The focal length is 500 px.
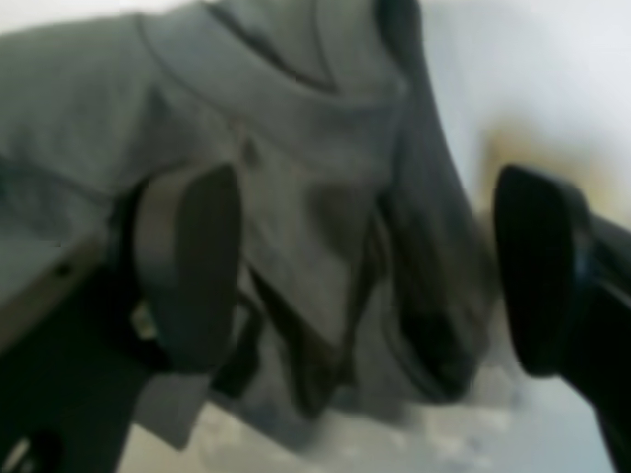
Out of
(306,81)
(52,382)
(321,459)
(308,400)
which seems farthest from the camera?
(321,459)

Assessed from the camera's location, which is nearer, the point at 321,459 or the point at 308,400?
the point at 308,400

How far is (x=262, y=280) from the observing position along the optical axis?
6.14 inches

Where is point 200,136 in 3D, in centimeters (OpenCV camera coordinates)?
(-3.1, -2.7, 13.9)

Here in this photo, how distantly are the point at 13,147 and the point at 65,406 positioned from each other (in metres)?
0.12

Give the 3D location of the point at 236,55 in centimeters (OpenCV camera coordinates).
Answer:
(-1.9, -4.4, 12.4)

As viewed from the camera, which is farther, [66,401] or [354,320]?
[354,320]

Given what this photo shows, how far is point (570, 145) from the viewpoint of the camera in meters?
0.15

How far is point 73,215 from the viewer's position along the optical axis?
171 mm

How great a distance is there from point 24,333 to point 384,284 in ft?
0.32

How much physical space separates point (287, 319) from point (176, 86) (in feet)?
0.25

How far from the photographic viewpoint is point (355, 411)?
214 mm

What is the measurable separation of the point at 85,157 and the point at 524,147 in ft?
0.44

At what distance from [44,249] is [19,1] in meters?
0.10

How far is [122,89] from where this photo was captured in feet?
0.47

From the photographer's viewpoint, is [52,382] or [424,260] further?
[424,260]

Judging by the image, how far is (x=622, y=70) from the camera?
137mm

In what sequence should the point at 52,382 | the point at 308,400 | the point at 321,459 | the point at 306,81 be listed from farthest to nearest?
the point at 321,459 > the point at 308,400 > the point at 306,81 > the point at 52,382

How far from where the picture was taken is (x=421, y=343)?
149 millimetres

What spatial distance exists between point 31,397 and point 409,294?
0.10 meters

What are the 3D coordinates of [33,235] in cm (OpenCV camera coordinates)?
(-9.6, 0.0, 18.1)

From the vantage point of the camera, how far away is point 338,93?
0.12 meters

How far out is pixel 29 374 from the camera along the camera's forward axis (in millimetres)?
67
